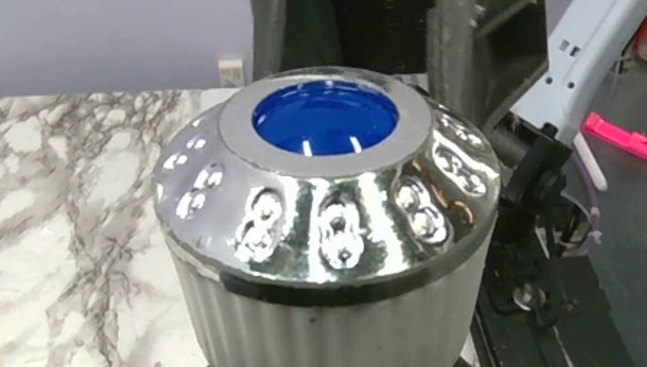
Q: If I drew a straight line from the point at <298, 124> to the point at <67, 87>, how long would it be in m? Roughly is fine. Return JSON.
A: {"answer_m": 0.82}
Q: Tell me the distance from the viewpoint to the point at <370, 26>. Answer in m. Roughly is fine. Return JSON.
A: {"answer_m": 0.22}
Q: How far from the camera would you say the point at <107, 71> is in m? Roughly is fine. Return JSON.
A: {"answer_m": 0.81}
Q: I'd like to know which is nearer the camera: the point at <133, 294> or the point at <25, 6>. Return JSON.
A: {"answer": "point at <133, 294>"}
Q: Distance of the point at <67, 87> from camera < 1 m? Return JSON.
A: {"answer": true}
